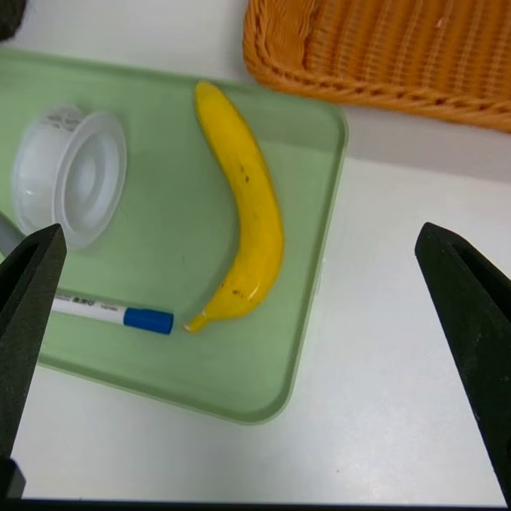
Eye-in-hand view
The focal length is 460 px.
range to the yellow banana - 344 mm
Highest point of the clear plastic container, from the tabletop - 102 mm
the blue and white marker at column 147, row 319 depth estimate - 373 mm
